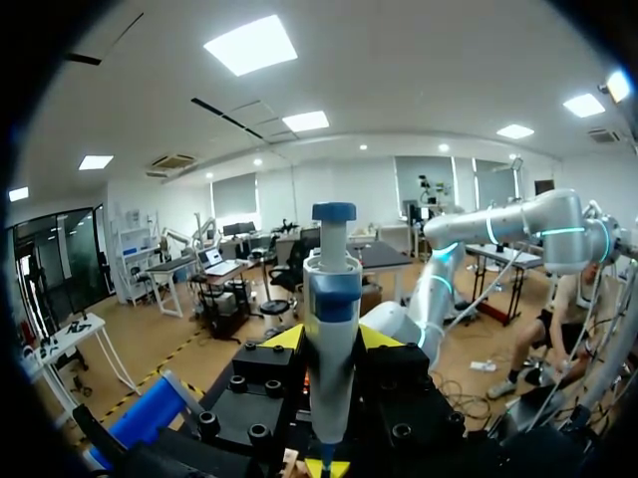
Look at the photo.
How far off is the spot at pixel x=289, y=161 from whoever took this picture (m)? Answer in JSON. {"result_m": 4.71}
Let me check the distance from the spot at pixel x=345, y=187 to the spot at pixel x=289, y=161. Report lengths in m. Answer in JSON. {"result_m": 1.51}
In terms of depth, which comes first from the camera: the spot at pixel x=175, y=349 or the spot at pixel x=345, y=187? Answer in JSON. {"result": "spot at pixel x=175, y=349"}
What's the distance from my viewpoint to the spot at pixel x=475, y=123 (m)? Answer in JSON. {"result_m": 2.45}
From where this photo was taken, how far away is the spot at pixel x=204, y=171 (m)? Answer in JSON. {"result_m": 4.05}
